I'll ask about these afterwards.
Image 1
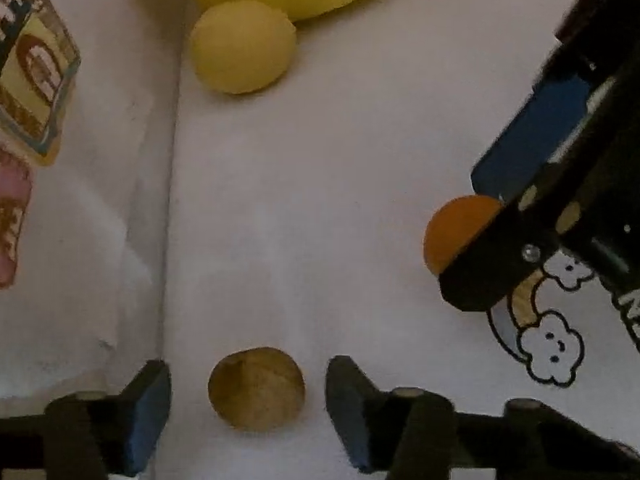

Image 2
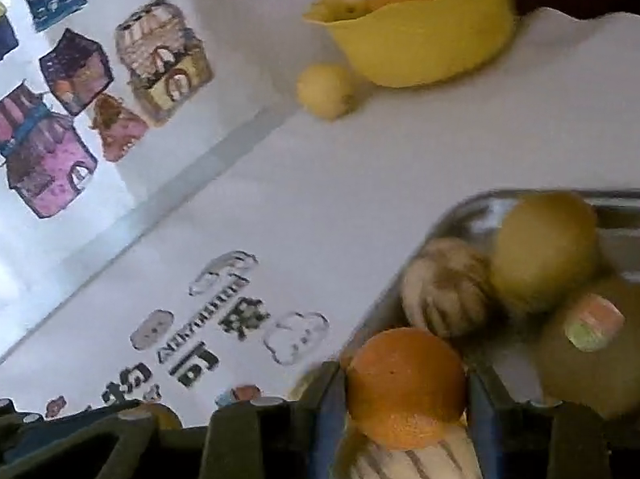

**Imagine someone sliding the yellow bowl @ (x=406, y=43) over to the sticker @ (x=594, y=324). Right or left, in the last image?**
right

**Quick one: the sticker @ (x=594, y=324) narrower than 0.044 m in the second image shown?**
Yes

